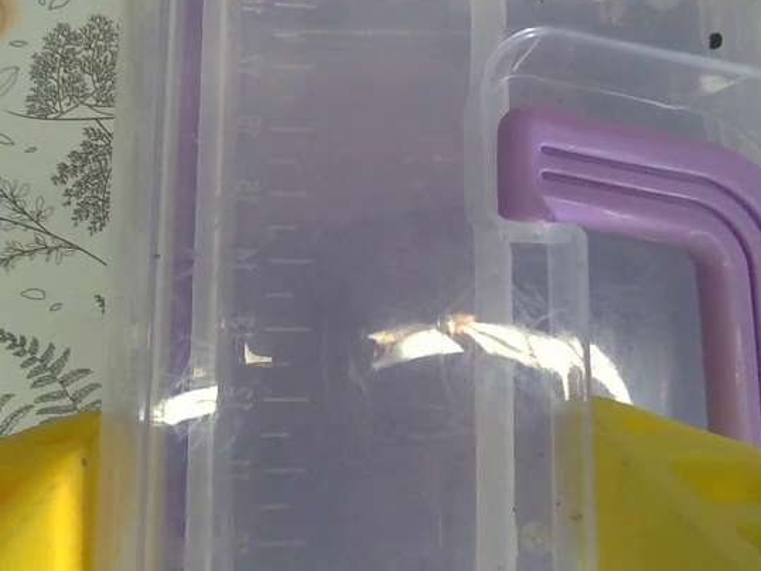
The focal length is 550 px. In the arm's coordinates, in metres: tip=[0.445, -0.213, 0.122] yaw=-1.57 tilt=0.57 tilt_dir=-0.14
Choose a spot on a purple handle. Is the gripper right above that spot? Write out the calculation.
Purple handle: at (600, 175)
Going straight down, the gripper lands at: (318, 367)
Offset right in the picture ≈ 0.092 m
Offset up in the picture ≈ 0.061 m
Picture right, in the arm's axes = (cos(yaw), sin(yaw)) = (cos(-1.57), sin(-1.57)) = (0.001, -1.000)
Picture up, in the arm's axes = (-sin(yaw), cos(yaw)) = (1.000, 0.001)
Move = offset right * picture right + offset up * picture up = 0.092 * (0.001, -1.000) + 0.061 * (1.000, 0.001) = (0.061, -0.092) m
New position = tip + move = (0.445, -0.213) + (0.061, -0.092) = (0.506, -0.305) m
Length of the move = sqrt(0.061^2 + (-0.092)^2) = 0.110 m
Lined up (within 0.02 m)? 0.110 >= 0.02, so no
